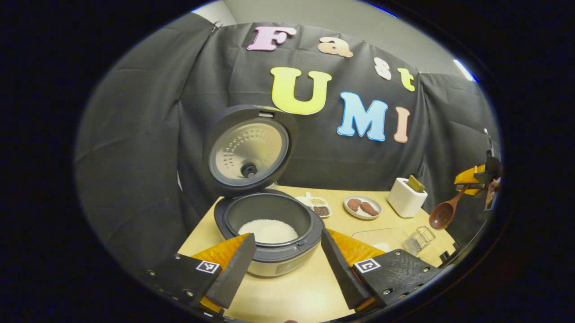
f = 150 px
Prompt: I'd like the distance from the camera to the point at [378, 169].
Response: 893 millimetres

Prompt: I'd like the distance from the camera to the point at [275, 91].
Response: 701 millimetres

Prompt: I'd like the distance from the camera to the point at [333, 151].
Response: 823 millimetres

Prompt: I'd like the distance from the camera to the point at [399, 206].
Response: 604 millimetres

Prompt: I'd like the distance from the camera to the point at [369, 200].
Response: 709 millimetres

Prompt: I'd like the distance from the camera to the point at [270, 79].
Response: 679 millimetres

Prompt: Under 200 millimetres from the camera, the point at [255, 122]?
Response: no

Prompt: How far is the point at [378, 169] to the point at [333, 151]?
Response: 417 millimetres

